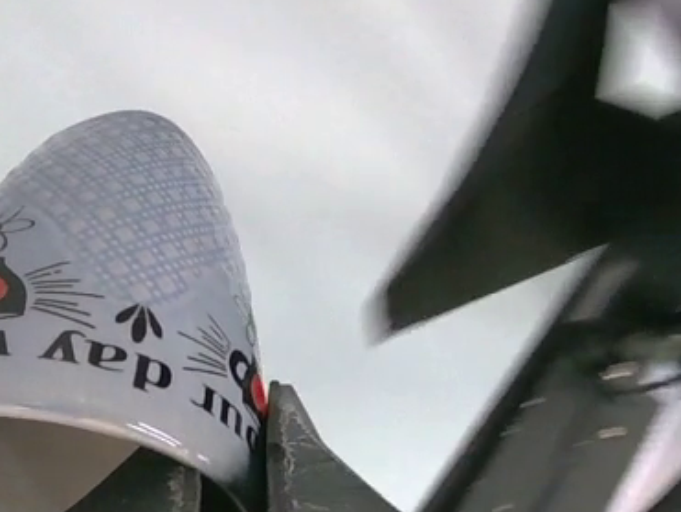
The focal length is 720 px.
Question: Estimate the camera's range to the spot at pixel column 294, row 37.
a. 34.7 cm
b. 58.2 cm
c. 97.5 cm
d. 20.7 cm
Answer: b

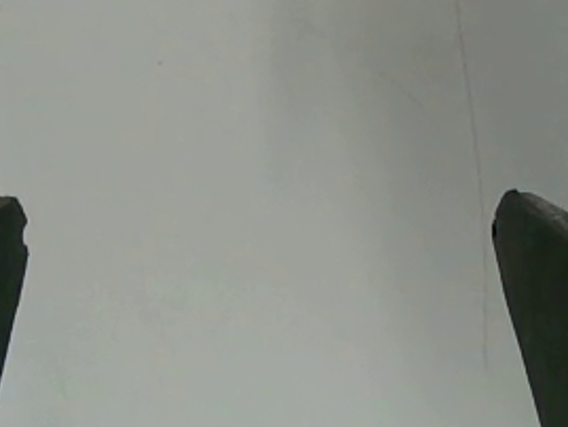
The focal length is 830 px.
Question: Estimate the camera's range to the spot at pixel column 142, row 144.
a. 85.6 cm
b. 172.5 cm
c. 42.5 cm
Answer: c

